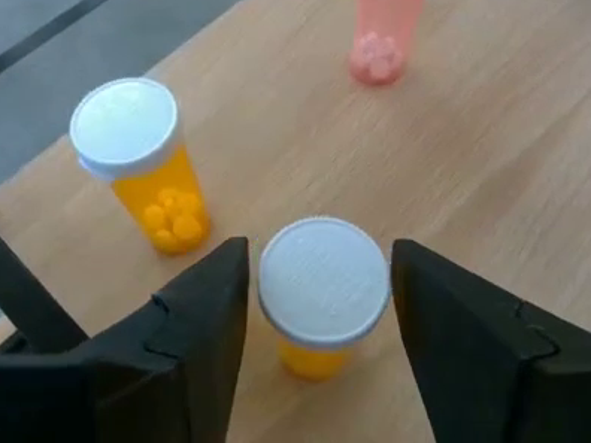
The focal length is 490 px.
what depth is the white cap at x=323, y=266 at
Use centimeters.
That's 9.4 centimeters.
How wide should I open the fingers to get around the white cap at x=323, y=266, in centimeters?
About 2.5 centimeters, judging by the image.
